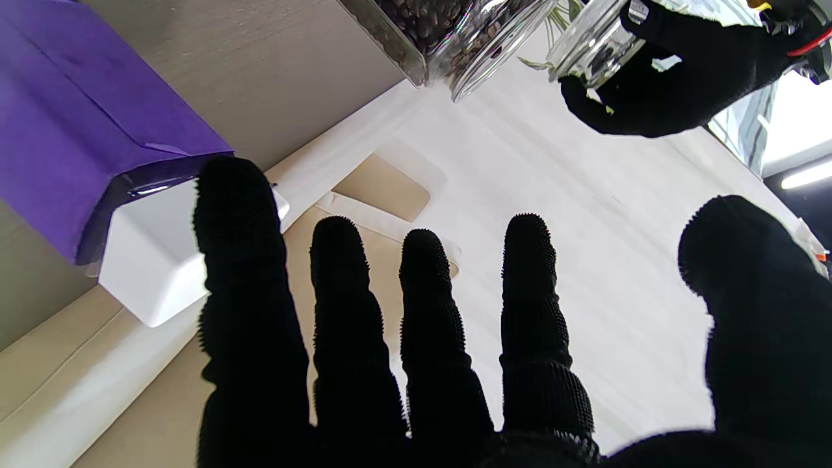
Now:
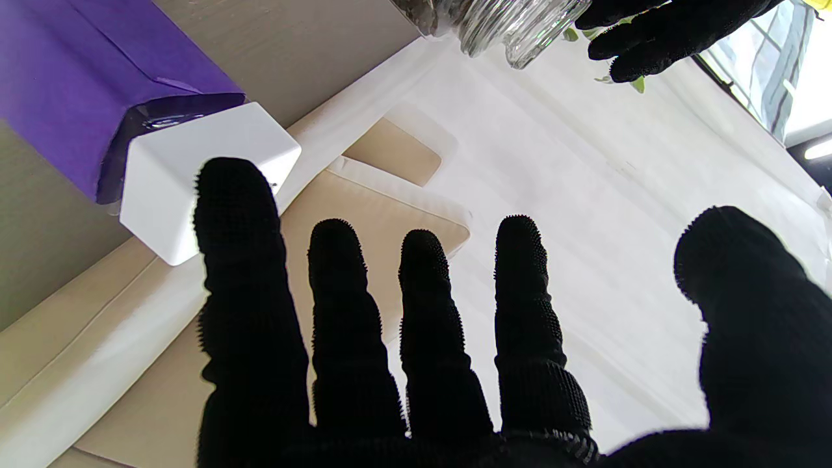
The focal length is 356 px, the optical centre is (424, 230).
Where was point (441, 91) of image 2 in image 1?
[430, 128]
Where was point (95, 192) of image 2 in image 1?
[74, 254]
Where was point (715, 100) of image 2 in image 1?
[694, 135]
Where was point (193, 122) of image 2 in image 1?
[179, 186]
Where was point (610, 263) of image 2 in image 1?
[598, 297]
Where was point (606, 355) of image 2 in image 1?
[597, 392]
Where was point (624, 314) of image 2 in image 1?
[613, 349]
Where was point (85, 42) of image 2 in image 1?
[73, 110]
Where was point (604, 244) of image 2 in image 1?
[592, 277]
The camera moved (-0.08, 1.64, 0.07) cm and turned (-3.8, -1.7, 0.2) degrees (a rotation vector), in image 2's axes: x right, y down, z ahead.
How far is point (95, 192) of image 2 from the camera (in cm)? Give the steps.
In image 1: (74, 254)
Lens distortion: small
With the camera's turn undone = (74, 254) rotated by (3.8, 1.7, -0.2) degrees = (95, 231)
Shift in y = 231 − 192 = 39 px
Pixels from centre = 231 − 230 = 1 px
Depth = (focal length × move down − pixels from centre × move ahead) / shift = (356 × 1.64 − 1 × 0.07) / 39 = (583.84 − 0.07) / 39 = 583.77 / 39 = 15.0 cm
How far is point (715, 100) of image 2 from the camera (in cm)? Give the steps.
In image 1: (694, 135)
Lens distortion: small
With the camera's turn undone = (694, 135) rotated by (3.8, 1.7, -0.2) degrees = (717, 106)
Shift in y = 106 − 100 = 6 px, too small to triangulate
Estimated depth ≈ 81.4 cm
